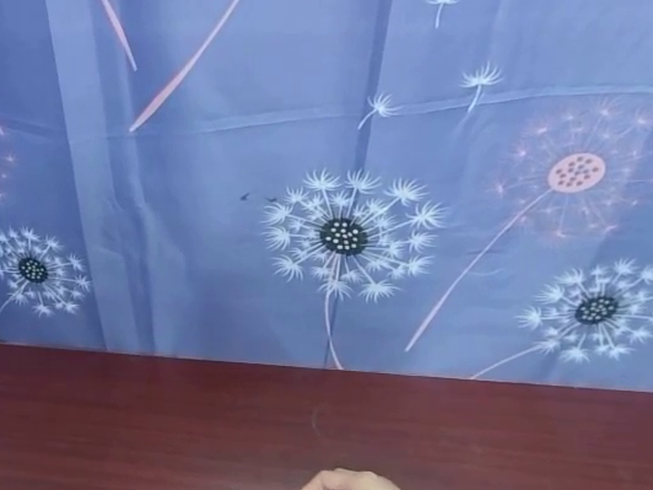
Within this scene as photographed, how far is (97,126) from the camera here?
0.551m

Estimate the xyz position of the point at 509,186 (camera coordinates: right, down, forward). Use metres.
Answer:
(0.162, -0.059, 0.617)

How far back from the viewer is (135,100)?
538 millimetres

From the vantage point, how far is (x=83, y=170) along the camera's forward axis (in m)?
0.572

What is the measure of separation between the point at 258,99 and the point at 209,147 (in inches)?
2.76

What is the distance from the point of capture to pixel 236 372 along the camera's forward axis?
0.748m

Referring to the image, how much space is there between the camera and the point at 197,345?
0.737 metres

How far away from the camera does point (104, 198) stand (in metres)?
0.593

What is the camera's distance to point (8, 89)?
0.531 m

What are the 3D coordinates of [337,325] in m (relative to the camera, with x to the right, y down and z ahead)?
(0.011, 0.105, 0.711)

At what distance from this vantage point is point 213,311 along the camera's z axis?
2.299 feet

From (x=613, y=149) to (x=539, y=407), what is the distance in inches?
12.81

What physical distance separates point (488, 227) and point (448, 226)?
0.122ft

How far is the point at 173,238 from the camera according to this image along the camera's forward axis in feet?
2.072

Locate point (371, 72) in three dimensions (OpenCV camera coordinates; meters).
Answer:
(0.035, -0.160, 0.525)

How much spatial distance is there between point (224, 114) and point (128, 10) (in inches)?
5.23

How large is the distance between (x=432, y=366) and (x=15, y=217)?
0.531 metres

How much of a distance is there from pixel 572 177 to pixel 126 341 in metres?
0.525
